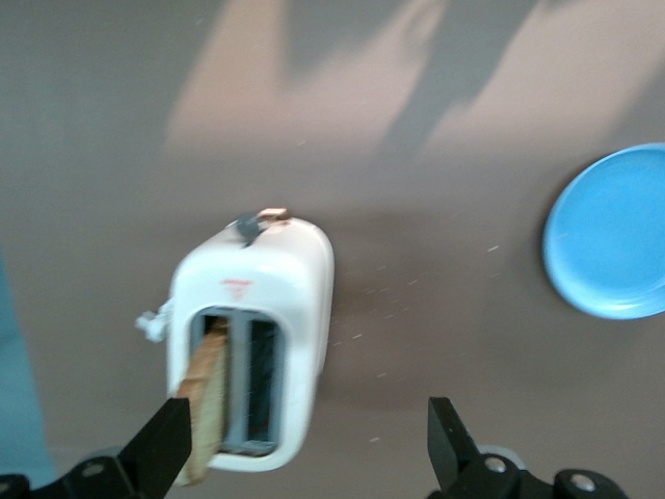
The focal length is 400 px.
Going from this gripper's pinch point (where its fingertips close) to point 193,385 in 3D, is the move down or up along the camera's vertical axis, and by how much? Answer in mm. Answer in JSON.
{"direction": "down", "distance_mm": 36}

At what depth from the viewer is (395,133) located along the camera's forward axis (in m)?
0.45

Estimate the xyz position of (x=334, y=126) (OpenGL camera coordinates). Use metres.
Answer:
(-0.002, 0.144, -0.453)

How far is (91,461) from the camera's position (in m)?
0.11

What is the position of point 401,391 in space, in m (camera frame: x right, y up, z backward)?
(0.087, -0.181, -0.531)

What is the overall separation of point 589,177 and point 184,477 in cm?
49.1

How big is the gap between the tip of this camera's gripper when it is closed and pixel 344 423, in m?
0.42

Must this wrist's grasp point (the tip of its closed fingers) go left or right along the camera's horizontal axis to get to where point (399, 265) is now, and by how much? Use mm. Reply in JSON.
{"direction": "right", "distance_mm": 88}

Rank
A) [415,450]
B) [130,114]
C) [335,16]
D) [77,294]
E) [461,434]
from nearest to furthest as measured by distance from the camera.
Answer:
[461,434]
[335,16]
[130,114]
[77,294]
[415,450]

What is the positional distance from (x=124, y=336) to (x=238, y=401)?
9.97 inches

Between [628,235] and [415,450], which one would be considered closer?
[628,235]

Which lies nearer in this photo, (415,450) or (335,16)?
(335,16)

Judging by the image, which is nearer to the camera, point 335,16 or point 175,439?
point 175,439

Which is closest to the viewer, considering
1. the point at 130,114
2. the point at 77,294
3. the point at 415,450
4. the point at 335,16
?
the point at 335,16

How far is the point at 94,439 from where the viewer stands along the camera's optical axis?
57.0 cm

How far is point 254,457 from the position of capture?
37.4 centimetres

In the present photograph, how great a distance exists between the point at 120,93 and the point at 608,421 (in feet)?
2.41

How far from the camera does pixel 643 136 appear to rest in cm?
44.3

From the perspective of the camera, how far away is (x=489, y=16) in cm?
42.0

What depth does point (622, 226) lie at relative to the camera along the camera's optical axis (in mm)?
462

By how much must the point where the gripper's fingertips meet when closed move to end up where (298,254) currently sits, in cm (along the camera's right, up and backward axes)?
(-2.2, 6.2, -19.2)

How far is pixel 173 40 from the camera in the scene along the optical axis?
43.7cm

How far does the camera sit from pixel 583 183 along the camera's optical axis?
44.6 cm

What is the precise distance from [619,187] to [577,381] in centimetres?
24.9

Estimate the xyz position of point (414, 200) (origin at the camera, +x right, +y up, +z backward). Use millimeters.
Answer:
(91, 63, -470)

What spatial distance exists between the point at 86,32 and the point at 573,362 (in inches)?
27.42

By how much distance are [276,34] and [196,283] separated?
0.933ft
